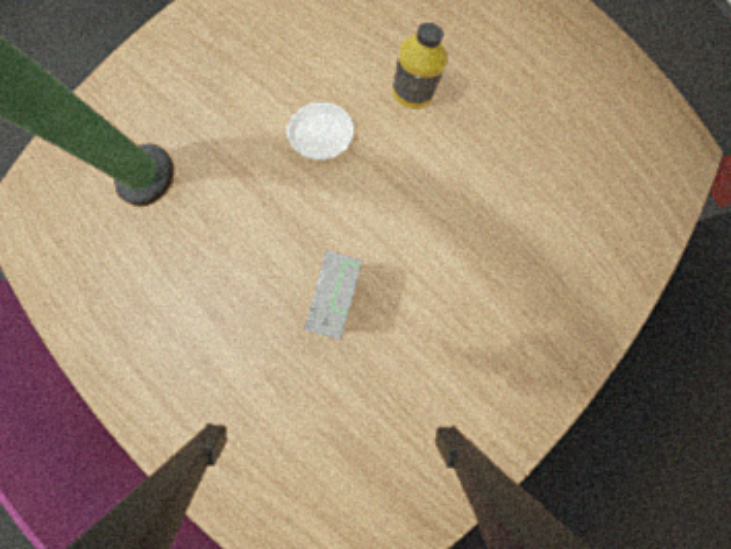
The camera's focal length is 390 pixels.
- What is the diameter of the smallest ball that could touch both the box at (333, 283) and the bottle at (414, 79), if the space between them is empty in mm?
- ~242 millimeters
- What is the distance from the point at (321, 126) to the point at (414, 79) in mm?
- ~137 millimeters
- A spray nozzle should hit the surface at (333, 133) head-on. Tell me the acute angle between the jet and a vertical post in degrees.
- ~1 degree
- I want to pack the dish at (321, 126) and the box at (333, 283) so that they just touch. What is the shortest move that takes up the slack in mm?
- ~135 millimeters
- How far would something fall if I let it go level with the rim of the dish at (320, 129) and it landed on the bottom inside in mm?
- ~14 millimeters
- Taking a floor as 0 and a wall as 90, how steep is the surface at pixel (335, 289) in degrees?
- ~0 degrees
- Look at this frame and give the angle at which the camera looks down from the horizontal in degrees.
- ~83 degrees
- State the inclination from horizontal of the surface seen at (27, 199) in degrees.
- ~0 degrees
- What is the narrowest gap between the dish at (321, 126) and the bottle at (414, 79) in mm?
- ~75 millimeters
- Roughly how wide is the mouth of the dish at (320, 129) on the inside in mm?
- ~80 millimeters
